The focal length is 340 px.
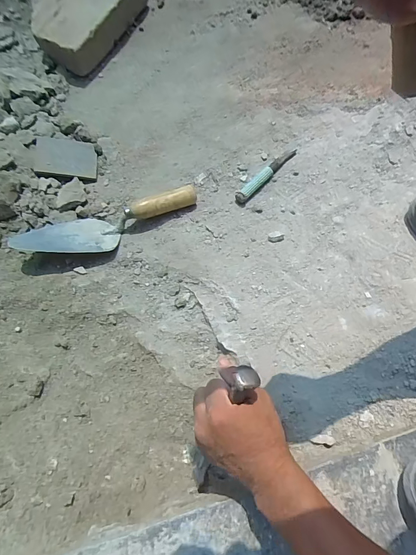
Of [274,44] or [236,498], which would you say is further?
[274,44]

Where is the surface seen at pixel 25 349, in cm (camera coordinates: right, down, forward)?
(-28.4, 11.2, 52.7)

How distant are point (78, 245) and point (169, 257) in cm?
15.0

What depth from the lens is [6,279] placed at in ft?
1.81

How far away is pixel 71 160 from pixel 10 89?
9.83 inches

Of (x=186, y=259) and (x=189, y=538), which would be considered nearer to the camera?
(x=189, y=538)

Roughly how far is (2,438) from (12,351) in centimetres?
12.2

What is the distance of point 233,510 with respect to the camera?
37.1 centimetres

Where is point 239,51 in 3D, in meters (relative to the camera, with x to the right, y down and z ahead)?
(0.077, -0.541, 0.810)

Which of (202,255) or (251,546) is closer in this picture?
(251,546)

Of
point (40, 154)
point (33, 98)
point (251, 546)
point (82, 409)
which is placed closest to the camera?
point (251, 546)

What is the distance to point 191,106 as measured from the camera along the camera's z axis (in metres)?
0.75

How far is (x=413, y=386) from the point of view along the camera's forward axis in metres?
0.47

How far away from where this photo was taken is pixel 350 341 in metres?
0.50

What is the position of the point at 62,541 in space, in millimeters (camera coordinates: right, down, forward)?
(-186, 338, 433)

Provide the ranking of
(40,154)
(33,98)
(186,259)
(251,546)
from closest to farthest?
(251,546), (186,259), (40,154), (33,98)

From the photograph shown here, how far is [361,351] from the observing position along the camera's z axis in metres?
0.49

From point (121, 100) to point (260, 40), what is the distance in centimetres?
37.3

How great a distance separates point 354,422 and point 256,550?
0.631ft

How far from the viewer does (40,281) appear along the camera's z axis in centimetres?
54.7

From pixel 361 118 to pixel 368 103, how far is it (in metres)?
0.07

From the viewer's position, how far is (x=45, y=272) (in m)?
0.56

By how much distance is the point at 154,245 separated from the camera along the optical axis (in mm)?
593
